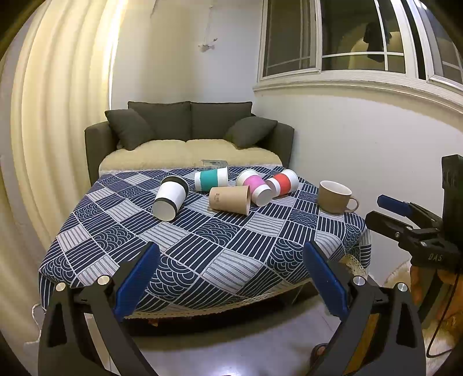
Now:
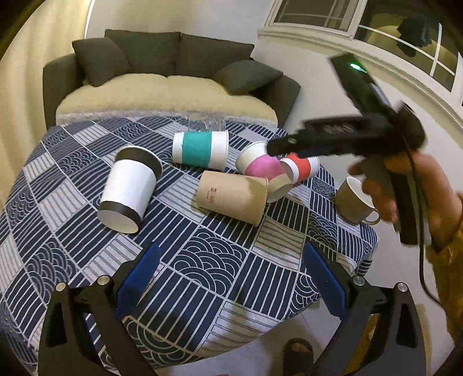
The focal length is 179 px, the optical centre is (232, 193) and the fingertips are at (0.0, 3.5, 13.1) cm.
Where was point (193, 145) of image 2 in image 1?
[207, 177]
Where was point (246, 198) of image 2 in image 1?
[236, 195]
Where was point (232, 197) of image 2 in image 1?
[228, 197]
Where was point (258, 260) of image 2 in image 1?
[248, 231]
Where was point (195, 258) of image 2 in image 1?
[208, 229]
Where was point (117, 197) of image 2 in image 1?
[165, 196]
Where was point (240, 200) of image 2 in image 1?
[233, 197]
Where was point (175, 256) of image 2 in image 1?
[196, 229]
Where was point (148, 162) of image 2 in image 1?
[181, 183]
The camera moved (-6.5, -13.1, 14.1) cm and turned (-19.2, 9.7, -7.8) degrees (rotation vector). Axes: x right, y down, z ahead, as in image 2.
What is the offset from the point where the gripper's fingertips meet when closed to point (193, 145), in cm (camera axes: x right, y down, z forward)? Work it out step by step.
Match in image 1: (207, 177)
Lens distortion: small
With the camera's turn undone = (207, 177) rotated by (19.2, -9.7, 7.8) degrees = (178, 104)
Parallax in y = 104 − 145 = -41 px
Pixels from centre = 104 − 193 = -89 px
Depth = (focal length × move down − pixels from centre × move ahead) / parallax = (179 × (-13.1) − (-89) × 14.1) / (-41) = (-2344.9 − (-1254.9)) / (-41) = -1090 / (-41) = 26.6 cm
Right of the camera ≈ -6.0 cm
Down from the camera ≈ -7.5 cm
Offset = (right, down, depth) − fingertips = (-6.0, -7.5, 26.6) − (0.0, 3.5, 13.1) = (-6.0, -11.0, 13.5) cm
Would the fingertips close on that exact spot? no
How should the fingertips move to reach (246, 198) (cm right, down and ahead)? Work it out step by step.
Match in image 1: (236, 195)
Lens distortion: small
With the camera's turn undone = (236, 195) rotated by (19.2, -9.7, 7.8) degrees = (209, 131)
Parallax in y = 131 − 198 = -67 px
Pixels from centre = 131 − 193 = -62 px
Depth = (focal length × move down − pixels from centre × move ahead) / parallax = (179 × (-13.1) − (-62) × 14.1) / (-67) = (-2344.9 − (-874.2)) / (-67) = -1470.7 / (-67) = 22.0 cm
Right of the camera = (x − centre x) × depth / focal length = (246 − 232) × 22.0 / 179 = 1.7 cm
Down from the camera = (y − centre y) × depth / focal length = (198 − 193) × 22.0 / 179 = 0.6 cm
Offset = (right, down, depth) − fingertips = (1.7, 0.6, 22.0) − (0.0, 3.5, 13.1) = (1.7, -2.9, 8.9) cm
Would the fingertips close on that exact spot? no
